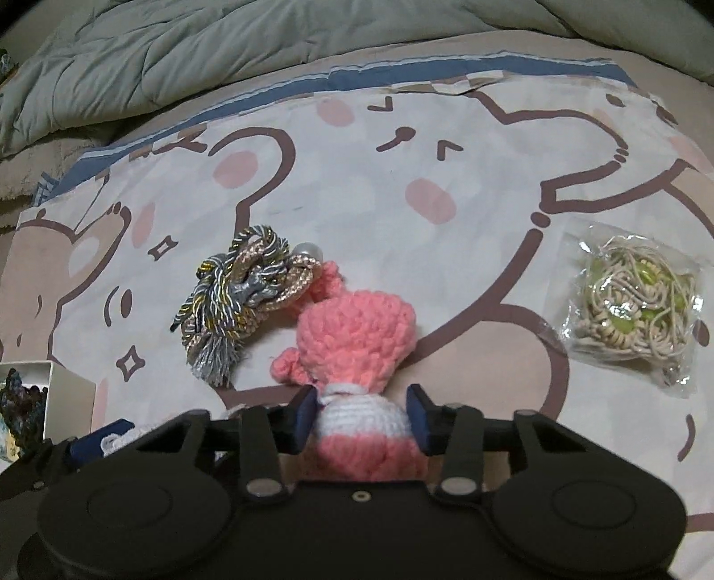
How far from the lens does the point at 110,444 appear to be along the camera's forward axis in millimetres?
134

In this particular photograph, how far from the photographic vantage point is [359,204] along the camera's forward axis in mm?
227

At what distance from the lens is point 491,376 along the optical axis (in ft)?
0.535

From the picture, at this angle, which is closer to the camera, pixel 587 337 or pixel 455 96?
pixel 587 337

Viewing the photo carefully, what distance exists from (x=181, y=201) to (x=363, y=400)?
0.250 m

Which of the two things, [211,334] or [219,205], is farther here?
[219,205]

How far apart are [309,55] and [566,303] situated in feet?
1.523

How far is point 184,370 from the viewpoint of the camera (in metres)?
0.192

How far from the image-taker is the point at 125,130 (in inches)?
17.03

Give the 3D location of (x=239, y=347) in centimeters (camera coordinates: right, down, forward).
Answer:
(-7.4, 2.2, 18.8)

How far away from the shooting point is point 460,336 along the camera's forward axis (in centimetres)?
17.7

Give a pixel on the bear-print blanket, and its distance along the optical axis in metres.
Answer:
[402, 156], 0.239 metres

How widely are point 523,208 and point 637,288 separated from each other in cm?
9.6

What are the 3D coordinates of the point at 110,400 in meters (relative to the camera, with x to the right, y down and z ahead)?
(-0.194, 0.069, 0.193)

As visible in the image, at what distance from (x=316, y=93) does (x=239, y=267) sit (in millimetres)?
221

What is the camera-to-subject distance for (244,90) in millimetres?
364

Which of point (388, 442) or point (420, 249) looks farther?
point (420, 249)

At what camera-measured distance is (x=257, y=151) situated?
10.24 inches
